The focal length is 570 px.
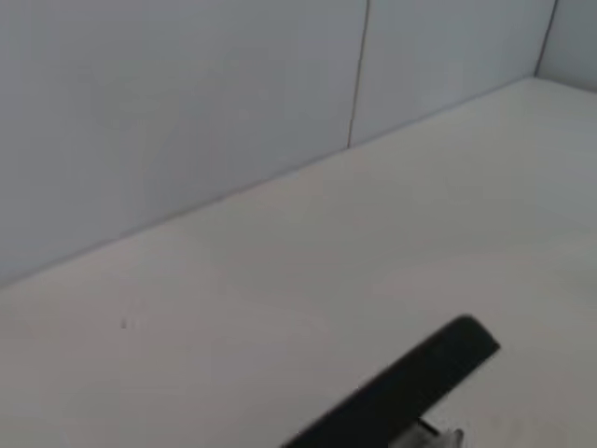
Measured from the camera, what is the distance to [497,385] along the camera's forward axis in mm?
275

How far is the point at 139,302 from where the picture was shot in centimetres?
30.7

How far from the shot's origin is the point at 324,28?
0.397 m

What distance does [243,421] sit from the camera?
9.67 inches

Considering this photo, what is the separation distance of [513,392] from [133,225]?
236 mm

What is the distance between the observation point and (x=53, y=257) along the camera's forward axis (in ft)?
1.070

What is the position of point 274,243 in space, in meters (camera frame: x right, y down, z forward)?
(-0.011, 0.010, 0.365)

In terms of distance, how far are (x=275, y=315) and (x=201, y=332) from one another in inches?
1.61

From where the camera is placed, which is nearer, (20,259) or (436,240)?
(20,259)

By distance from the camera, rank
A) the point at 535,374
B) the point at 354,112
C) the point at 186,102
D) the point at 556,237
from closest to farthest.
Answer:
the point at 535,374
the point at 186,102
the point at 556,237
the point at 354,112

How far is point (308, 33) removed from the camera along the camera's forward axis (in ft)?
1.269

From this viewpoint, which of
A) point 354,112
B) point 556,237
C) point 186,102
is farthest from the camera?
point 354,112

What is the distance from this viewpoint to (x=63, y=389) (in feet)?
0.831

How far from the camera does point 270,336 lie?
0.292m

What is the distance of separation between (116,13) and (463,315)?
0.241m

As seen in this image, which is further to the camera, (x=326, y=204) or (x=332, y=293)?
(x=326, y=204)

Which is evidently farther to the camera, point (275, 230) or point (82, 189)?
point (275, 230)

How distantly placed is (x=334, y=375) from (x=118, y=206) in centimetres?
16.5

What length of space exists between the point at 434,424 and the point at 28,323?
7.92 inches

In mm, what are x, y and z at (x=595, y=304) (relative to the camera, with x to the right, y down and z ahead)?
(178, 46, 337)

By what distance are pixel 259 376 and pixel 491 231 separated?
0.214 metres

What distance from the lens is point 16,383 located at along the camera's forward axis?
0.254 metres

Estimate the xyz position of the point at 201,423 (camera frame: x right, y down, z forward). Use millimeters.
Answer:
(-39, 84, 243)
